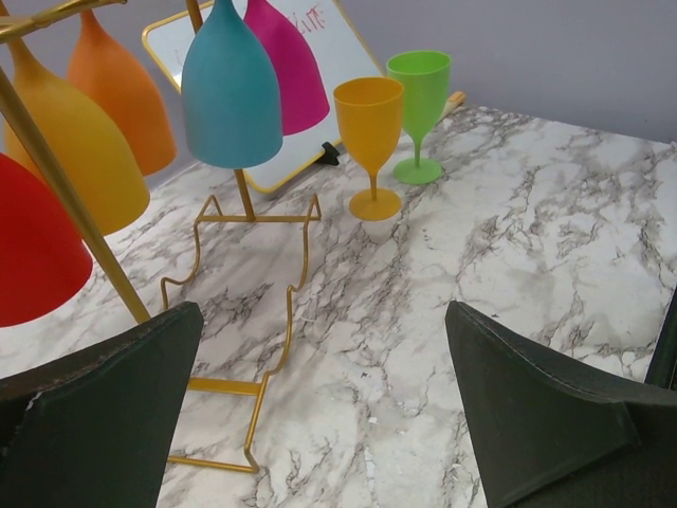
### what is distance of point (x=390, y=486) to the camera
(in inches)
That's 13.0in.

### Report the point-to-point distance between point (x=618, y=483) and point (x=363, y=455). (in inches)
Approximately 12.5in.

### For this image, is point (x=298, y=163) less than 50in away from the camera? Reply YES or NO.
YES

